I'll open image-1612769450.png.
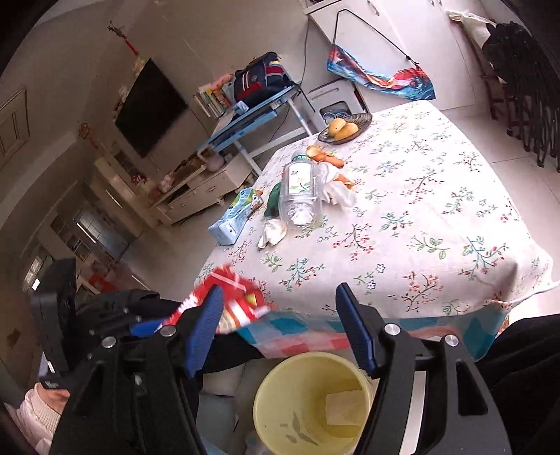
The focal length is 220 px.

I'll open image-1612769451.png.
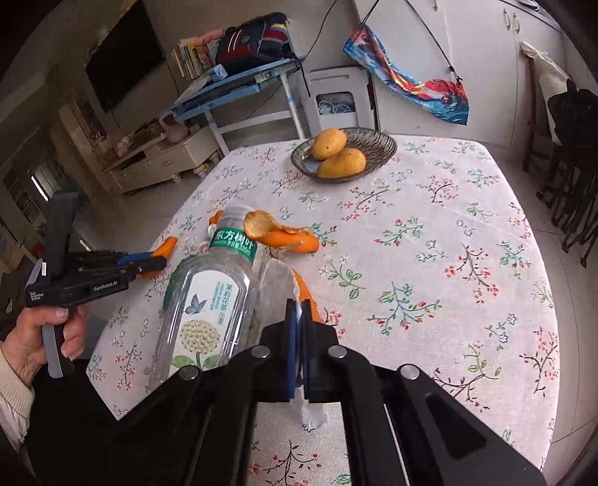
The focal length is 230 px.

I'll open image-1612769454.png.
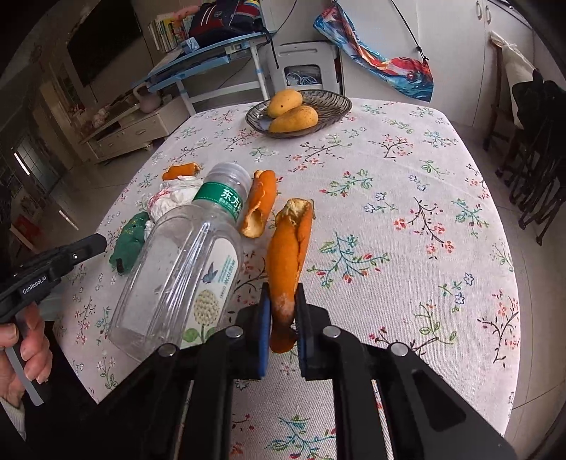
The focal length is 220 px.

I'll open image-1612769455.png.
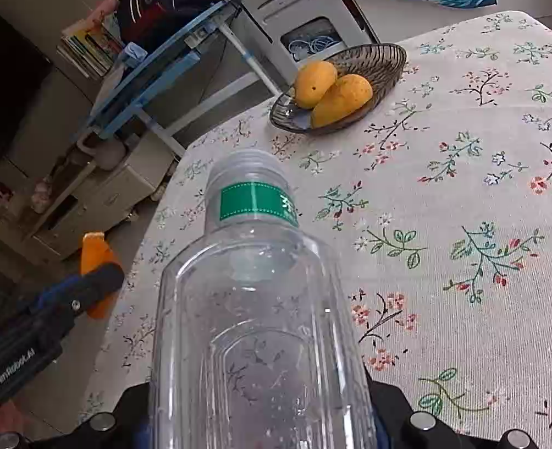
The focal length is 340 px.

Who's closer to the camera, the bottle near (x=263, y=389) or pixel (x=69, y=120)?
The bottle near (x=263, y=389)
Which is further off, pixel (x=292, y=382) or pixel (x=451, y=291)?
Pixel (x=451, y=291)
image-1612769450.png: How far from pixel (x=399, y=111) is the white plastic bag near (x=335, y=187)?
35.0 centimetres
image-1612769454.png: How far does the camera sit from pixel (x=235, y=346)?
7.0 centimetres
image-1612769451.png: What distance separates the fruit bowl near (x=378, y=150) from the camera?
30.0 centimetres
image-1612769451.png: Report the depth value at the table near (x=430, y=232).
19.2 centimetres
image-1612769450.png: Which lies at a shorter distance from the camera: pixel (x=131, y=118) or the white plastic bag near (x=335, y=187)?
The white plastic bag near (x=335, y=187)
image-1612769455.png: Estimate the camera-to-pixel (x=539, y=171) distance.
14.4 centimetres
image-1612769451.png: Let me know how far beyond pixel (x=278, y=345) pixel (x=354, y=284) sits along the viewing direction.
10.0 centimetres
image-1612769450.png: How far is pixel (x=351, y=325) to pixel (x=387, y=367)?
3.1 centimetres
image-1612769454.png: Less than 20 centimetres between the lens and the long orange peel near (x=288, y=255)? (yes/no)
Yes
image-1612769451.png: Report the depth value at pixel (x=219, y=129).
133.2 centimetres
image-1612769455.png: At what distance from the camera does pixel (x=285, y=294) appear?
9.0 centimetres
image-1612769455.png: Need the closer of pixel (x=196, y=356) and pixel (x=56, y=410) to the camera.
Pixel (x=196, y=356)
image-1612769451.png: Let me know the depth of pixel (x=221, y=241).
16.6 centimetres
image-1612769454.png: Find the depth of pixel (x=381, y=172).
18.8 centimetres
